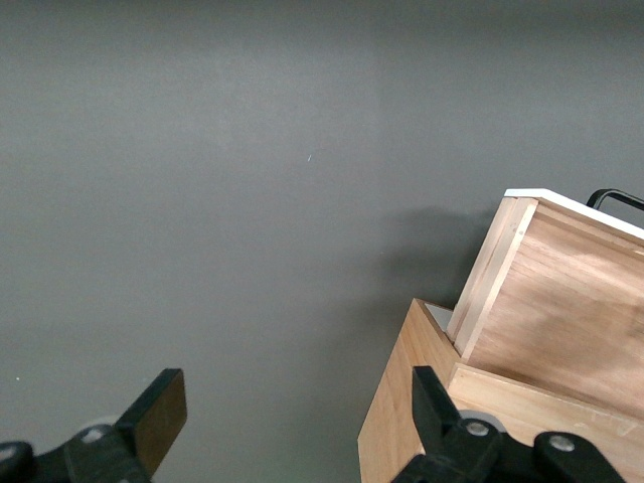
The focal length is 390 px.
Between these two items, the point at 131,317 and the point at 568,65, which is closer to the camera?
the point at 568,65

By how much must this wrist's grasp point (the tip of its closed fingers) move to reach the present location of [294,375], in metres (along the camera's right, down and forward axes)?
(-0.038, 0.143, 0.451)

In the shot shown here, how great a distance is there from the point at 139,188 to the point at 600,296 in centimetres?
61.2

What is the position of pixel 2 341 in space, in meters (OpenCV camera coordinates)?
(-0.510, 0.152, 0.612)

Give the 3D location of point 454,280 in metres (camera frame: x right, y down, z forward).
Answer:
(0.191, 0.051, 0.577)

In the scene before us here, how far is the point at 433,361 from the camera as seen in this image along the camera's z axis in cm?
43.4

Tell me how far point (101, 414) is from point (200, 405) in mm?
168

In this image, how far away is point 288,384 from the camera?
24.35 inches

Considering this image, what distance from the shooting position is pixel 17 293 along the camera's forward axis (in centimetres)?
59.5

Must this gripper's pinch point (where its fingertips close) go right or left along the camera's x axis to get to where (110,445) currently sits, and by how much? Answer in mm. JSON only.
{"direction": "left", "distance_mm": 46}

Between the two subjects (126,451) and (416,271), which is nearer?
(126,451)

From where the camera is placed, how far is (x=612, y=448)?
1.286 ft

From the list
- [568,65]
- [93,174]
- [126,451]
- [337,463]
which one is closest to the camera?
[126,451]

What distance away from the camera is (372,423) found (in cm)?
58.2

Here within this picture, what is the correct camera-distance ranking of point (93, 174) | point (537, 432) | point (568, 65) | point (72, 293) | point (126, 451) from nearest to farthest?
point (126, 451) → point (537, 432) → point (568, 65) → point (93, 174) → point (72, 293)

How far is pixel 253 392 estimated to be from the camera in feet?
2.043

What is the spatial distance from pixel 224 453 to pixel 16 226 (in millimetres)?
480

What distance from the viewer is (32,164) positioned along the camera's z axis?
55.2cm

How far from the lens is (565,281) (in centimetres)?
44.5

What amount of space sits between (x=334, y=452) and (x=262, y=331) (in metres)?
0.243

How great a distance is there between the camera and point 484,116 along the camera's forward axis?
528 millimetres

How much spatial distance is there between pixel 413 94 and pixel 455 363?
0.351m

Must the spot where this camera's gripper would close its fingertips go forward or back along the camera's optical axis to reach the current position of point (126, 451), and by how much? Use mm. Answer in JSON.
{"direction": "back", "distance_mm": 66}

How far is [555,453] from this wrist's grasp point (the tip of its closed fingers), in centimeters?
9.7

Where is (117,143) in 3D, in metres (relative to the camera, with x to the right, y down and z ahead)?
(-0.292, -0.144, 0.544)

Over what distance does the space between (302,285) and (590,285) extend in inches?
14.42
